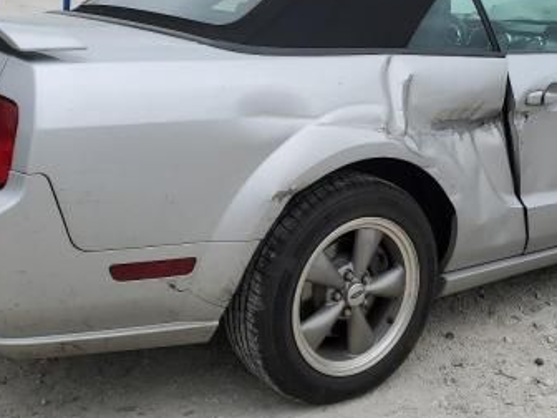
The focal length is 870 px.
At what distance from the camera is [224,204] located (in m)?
2.42

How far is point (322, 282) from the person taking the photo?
2695 mm

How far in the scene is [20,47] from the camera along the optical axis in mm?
2217

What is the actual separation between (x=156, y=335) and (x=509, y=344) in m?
1.41

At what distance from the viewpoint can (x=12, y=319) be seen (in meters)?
2.32

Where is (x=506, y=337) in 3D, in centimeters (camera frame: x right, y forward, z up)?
(87, 329, -49)

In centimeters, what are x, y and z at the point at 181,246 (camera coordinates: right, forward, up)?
(-26, 241, -10)

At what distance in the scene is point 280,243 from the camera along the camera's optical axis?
2.53m

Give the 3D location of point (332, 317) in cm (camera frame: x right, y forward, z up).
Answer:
(17, 274, -34)

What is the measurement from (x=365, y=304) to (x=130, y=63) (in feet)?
3.54

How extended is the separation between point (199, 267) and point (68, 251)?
0.36 meters

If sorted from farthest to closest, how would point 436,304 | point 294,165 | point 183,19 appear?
1. point 436,304
2. point 183,19
3. point 294,165

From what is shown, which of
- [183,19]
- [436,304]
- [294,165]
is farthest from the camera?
[436,304]

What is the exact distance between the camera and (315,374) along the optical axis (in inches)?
107

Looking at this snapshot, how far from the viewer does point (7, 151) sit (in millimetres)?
2233

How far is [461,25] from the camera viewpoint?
3.02 meters

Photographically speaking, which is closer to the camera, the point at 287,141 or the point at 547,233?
the point at 287,141

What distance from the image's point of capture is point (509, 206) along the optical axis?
9.99ft

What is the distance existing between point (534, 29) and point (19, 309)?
7.30 ft

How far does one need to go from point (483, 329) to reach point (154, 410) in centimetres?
130

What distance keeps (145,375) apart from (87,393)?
0.21m

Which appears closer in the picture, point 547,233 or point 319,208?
point 319,208

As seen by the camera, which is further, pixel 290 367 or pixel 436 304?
pixel 436 304
